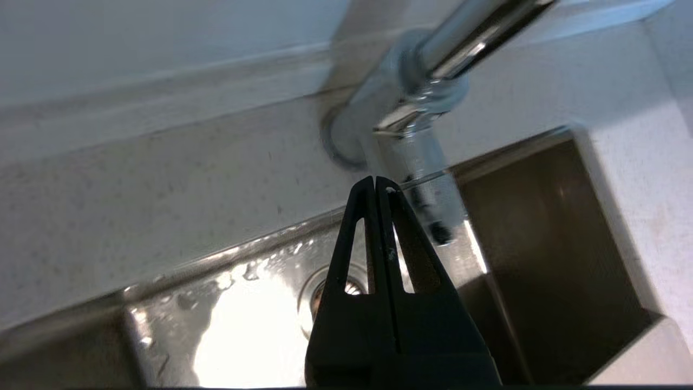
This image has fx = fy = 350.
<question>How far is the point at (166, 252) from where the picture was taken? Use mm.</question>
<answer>I'd say 231 millimeters.</answer>
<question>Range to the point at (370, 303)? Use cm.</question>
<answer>8.3 centimeters or so.</answer>
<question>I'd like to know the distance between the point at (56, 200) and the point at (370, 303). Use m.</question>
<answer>0.238 meters</answer>
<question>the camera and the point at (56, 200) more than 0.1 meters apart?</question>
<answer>yes</answer>
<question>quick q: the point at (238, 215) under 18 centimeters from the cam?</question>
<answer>no</answer>
